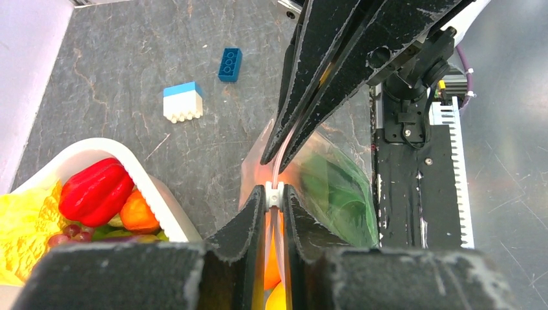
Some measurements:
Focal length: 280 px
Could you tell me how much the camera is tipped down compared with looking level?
69 degrees

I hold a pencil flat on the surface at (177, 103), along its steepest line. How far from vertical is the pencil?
89 degrees

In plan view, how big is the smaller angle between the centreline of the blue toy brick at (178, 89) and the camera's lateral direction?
4 degrees

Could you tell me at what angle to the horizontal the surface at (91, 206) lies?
69 degrees

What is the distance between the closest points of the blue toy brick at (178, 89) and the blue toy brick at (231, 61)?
4.0 centimetres

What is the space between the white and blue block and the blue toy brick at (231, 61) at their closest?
4.0 centimetres

